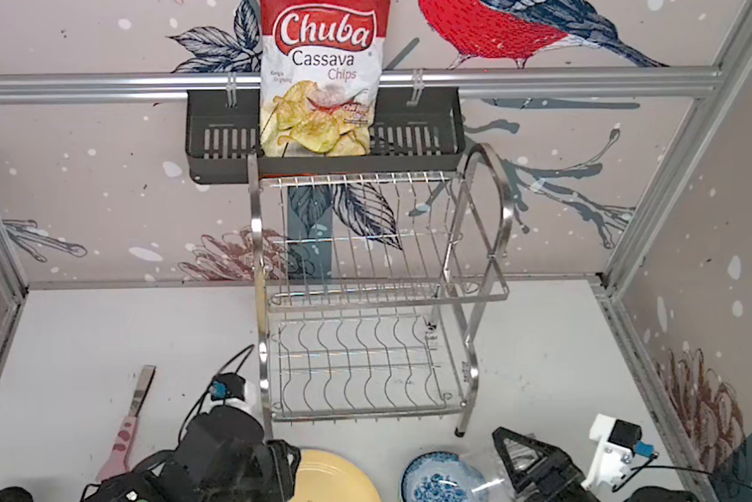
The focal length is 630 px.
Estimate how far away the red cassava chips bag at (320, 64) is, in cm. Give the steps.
Opposite edges: (260, 64), (380, 64)
Actual size ≈ 16.6 cm
Apparent size = 380 − 260 = 120 px
Depth = focal length × actual size / apparent size = 630 × 16.6 / 120 = 87.2 cm
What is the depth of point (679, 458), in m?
1.02
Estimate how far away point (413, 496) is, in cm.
88.6
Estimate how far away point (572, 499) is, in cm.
66.7
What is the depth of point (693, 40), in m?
0.92
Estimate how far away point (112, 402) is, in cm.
105.8
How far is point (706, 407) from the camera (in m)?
1.01
